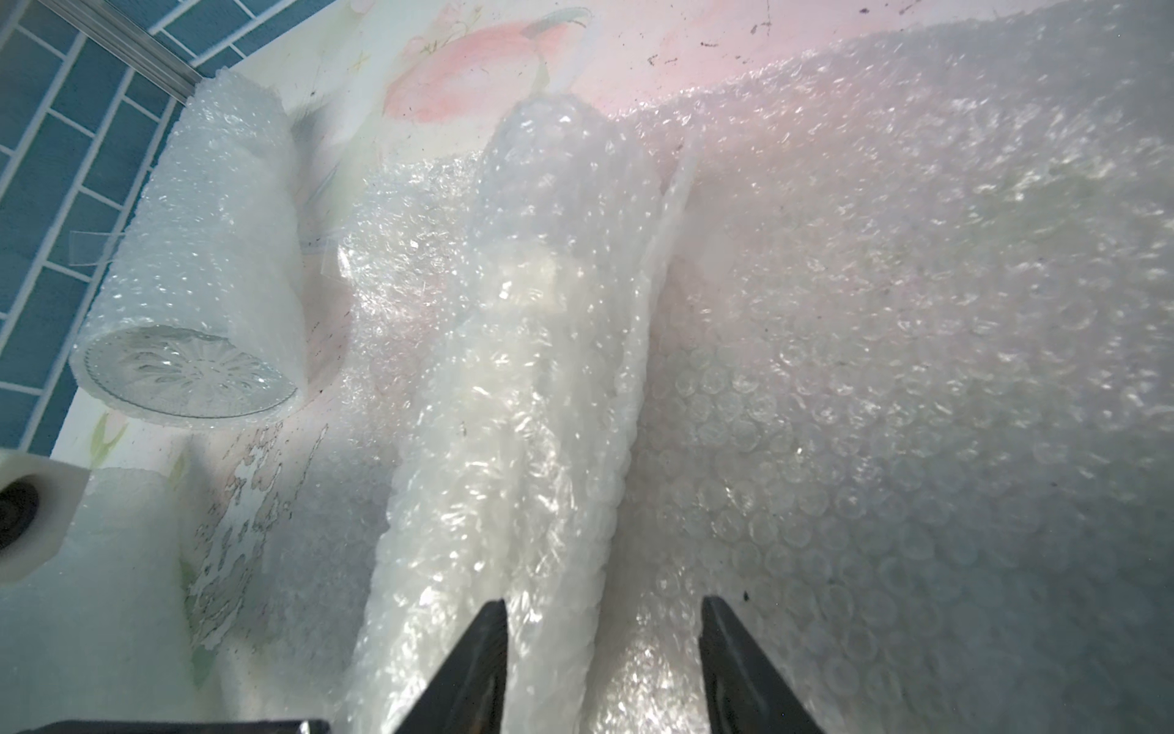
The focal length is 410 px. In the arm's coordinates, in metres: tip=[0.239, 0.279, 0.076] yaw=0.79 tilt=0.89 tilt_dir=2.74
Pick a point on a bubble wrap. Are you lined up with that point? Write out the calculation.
Bubble wrap: at (189, 350)
Where the gripper would land if lowered vertically: (667, 588)
Error right in the image: about -0.231 m
Error up in the image: about 0.101 m
Image right, in the arm's axes = (cos(yaw), sin(yaw)) = (cos(0.79), sin(0.79)) = (0.704, 0.710)
Image up, in the arm's axes = (-sin(yaw), cos(yaw)) = (-0.710, 0.704)
Move = error right * image right + error up * image up = -0.231 * (0.704, 0.710) + 0.101 * (-0.710, 0.704) = (-0.234, -0.093) m
Target = tip + move = (0.239, 0.279) + (-0.234, -0.093) = (0.005, 0.186) m
Length of the move = sqrt((-0.234)^2 + (-0.093)^2) = 0.252 m
Lined up (within 0.02 m)? 0.252 >= 0.02, so no
